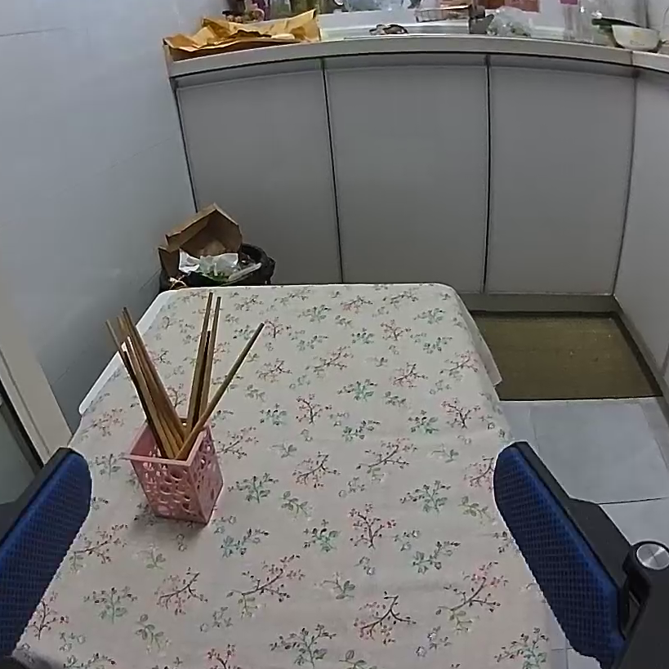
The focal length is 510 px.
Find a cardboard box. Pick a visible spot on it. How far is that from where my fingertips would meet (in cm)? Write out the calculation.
Where the fingertips would meet: pixel (297, 453), depth ≈ 12.9 cm
Cardboard box: pixel (204, 235), depth ≈ 127.6 cm
Forward = object depth − fingertip depth = 127.6 − 12.9 = 114.7 cm
Right of the fingertips ≈ -22.9 cm
Down from the fingertips ≈ -23.9 cm
Distance = √(forward² + right² + down²) = √(114.7² + (-22.9)² + (-23.9)²) = 119.4 cm
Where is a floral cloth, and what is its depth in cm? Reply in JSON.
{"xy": [354, 600], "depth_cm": 42.4}
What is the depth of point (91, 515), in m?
0.539
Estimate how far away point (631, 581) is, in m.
0.066
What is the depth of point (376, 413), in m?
0.663
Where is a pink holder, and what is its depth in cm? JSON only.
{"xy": [177, 489], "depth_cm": 50.9}
